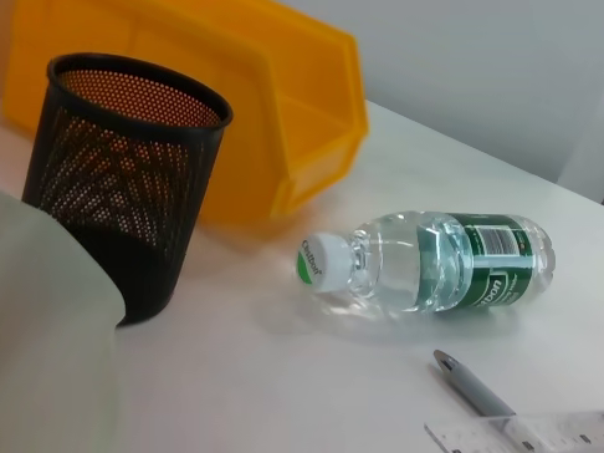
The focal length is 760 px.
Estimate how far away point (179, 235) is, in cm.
36.1
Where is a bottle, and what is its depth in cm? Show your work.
Pixel: (408, 260)
Edges: (424, 311), (428, 213)
Size in the image = √((428 - 424)² + (311 - 213)²) = 98 px
Real size ≈ 5.8 cm
Distance = focal length × real size / size in the image = 760 × 5.8 / 98 = 45.0 cm
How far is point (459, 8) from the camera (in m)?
0.848
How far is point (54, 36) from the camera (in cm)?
46.7
